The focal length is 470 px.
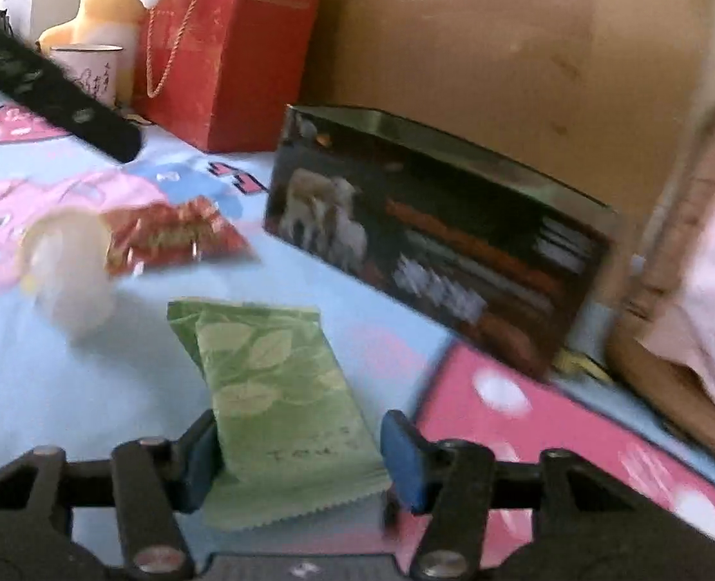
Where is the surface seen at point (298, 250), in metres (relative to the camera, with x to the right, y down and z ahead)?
(-0.036, -0.024, 0.291)

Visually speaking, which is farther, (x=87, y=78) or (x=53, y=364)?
(x=87, y=78)

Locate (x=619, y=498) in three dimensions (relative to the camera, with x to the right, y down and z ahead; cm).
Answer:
(4.6, 3.5, 6.7)

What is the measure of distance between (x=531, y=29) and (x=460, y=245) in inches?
9.38

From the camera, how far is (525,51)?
35.0 centimetres

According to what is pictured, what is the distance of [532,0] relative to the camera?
1.075 ft

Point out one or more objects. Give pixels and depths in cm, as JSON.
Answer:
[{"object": "green leaf-print packet", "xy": [275, 390], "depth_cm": 12.9}, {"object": "red packet", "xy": [171, 232], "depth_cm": 25.2}, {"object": "pale round snack", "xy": [71, 268], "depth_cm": 17.3}]

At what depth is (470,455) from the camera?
0.292ft

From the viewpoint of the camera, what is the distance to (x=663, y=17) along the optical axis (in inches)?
10.41

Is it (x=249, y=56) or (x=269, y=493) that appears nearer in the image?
(x=269, y=493)

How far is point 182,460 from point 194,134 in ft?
1.356

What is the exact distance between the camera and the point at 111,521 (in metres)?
0.111

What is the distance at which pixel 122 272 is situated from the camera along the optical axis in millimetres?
227

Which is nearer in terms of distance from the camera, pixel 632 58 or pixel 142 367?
pixel 142 367

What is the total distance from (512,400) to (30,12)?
0.902 m

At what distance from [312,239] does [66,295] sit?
15.1 centimetres

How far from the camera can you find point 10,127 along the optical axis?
0.391 m

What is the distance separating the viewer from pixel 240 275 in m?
0.252
